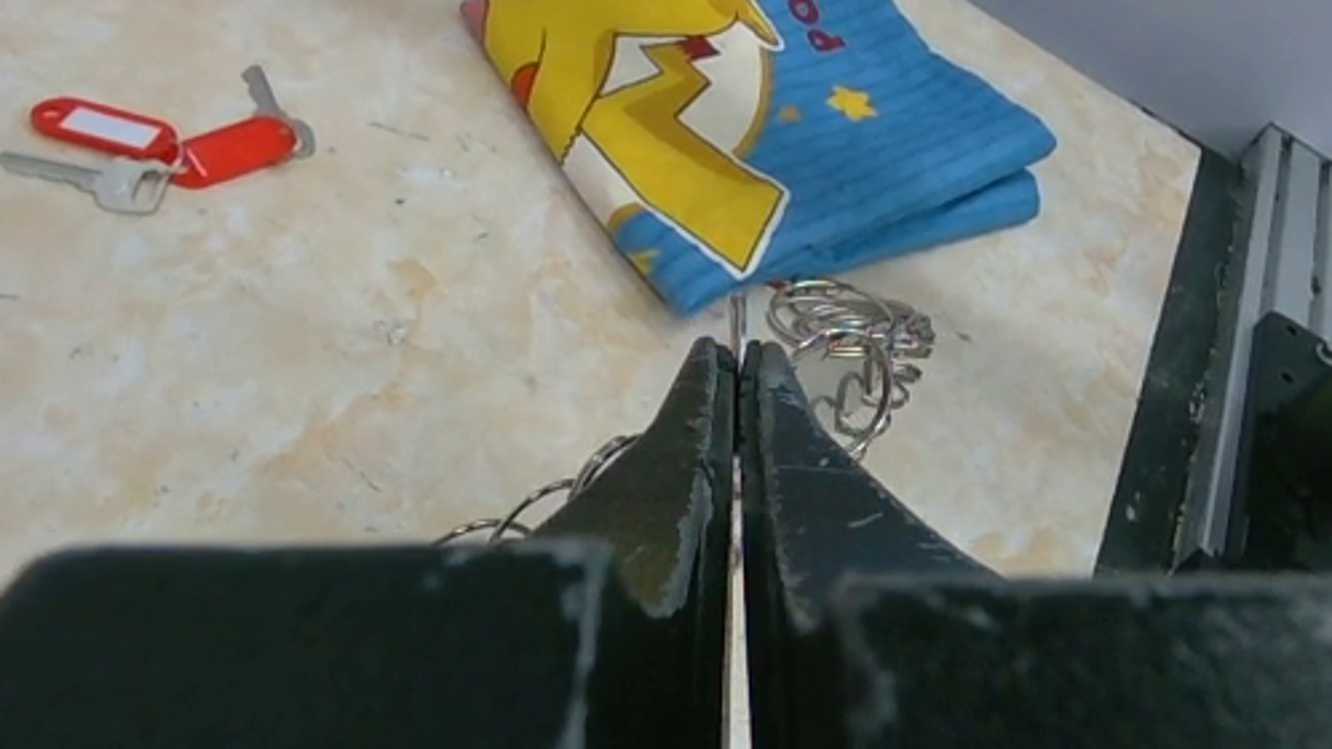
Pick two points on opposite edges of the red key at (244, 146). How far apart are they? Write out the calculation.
Real size ≈ 4.3 cm
Opposite edges: (177, 170), (293, 129)
Apparent size = √((293 − 177)² + (170 − 129)²) = 123 px
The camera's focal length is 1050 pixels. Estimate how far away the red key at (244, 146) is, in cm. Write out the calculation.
Depth = focal length × real size / apparent size = 1050 × 4.3 / 123 = 36.7 cm
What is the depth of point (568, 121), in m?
0.441
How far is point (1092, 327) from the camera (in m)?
0.507
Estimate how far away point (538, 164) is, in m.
0.447
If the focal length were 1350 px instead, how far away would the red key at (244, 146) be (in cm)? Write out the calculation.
Depth = focal length × real size / apparent size = 1350 × 4.3 / 123 = 47.2 cm
